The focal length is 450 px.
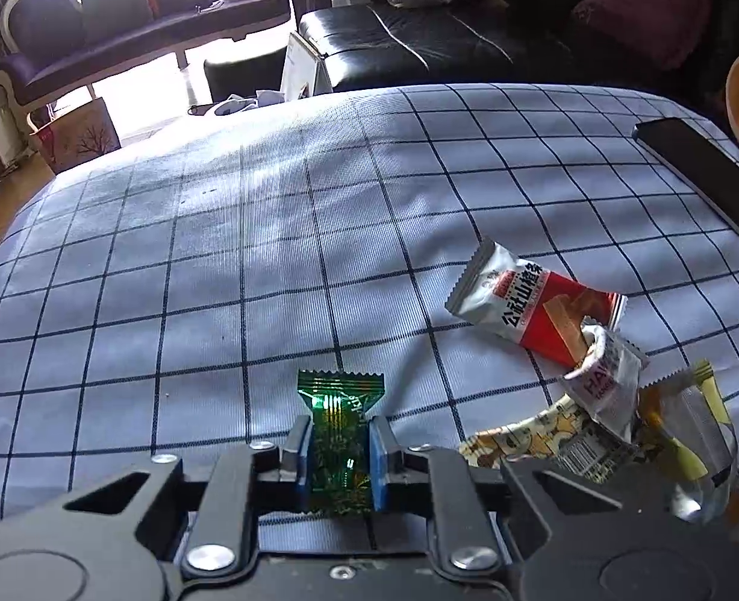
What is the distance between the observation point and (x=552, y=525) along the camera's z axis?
0.208 ft

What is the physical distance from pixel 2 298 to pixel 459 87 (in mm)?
363

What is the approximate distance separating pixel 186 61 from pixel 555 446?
2950mm

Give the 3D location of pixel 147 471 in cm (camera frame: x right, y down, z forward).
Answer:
(-4.3, 3.3, 7.6)

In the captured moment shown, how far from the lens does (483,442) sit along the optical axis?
147mm

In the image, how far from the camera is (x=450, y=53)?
3.537 feet

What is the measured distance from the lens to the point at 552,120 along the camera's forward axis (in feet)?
0.981

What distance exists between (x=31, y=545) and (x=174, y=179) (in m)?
0.260

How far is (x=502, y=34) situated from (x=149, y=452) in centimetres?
145.6

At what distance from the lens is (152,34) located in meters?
1.787

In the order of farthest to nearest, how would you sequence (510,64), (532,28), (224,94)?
(224,94)
(532,28)
(510,64)

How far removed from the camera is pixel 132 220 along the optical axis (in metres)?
0.245

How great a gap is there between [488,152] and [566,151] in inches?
2.30

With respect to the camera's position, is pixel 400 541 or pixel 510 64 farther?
pixel 510 64

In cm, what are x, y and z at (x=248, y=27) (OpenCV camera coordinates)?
(-60.7, -143.0, 196.6)

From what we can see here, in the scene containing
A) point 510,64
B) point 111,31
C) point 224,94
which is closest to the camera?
point 510,64

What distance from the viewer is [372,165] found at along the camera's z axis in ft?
0.860

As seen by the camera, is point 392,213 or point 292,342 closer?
point 292,342

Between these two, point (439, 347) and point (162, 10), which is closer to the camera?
point (439, 347)

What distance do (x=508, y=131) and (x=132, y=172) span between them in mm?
265

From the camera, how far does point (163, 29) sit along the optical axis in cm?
179.5

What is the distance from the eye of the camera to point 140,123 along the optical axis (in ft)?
6.733

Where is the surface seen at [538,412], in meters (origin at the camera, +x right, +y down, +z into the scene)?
(0.067, 0.043, 0.165)
